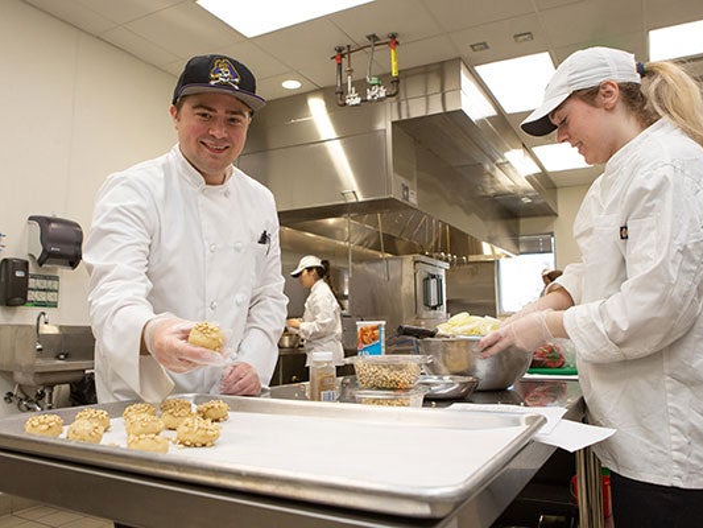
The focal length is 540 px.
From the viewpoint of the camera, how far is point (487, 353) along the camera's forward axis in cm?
142

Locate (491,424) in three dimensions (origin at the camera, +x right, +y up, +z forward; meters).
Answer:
(0.22, -0.26, 0.86)

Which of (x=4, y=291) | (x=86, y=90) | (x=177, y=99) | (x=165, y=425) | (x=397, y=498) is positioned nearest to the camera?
(x=397, y=498)

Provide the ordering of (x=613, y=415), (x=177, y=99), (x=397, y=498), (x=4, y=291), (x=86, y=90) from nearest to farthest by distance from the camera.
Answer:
(x=397, y=498), (x=613, y=415), (x=177, y=99), (x=4, y=291), (x=86, y=90)

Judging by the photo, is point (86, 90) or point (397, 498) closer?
point (397, 498)

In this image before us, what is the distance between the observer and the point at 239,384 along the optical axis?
131cm

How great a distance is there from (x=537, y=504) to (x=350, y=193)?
10.2 feet

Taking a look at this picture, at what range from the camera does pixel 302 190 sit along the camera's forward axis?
15.9 ft

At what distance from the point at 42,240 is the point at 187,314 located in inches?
97.3

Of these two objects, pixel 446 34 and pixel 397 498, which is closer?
pixel 397 498

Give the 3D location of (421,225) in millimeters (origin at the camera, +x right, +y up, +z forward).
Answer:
(768, 428, 5946)

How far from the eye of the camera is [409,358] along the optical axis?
1264mm

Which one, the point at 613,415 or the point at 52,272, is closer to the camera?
the point at 613,415

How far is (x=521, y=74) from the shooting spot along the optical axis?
4.58 meters

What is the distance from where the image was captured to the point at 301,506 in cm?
53

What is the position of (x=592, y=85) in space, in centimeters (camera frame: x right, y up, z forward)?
(58, 43, 130)

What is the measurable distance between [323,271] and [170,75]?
7.19 feet

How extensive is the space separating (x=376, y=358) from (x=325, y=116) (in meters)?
3.86

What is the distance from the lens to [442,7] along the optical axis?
12.0ft

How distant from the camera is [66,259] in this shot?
3511 mm

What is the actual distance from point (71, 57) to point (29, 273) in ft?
5.17

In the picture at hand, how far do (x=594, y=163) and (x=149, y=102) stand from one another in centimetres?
395

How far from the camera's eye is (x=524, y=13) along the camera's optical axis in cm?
373
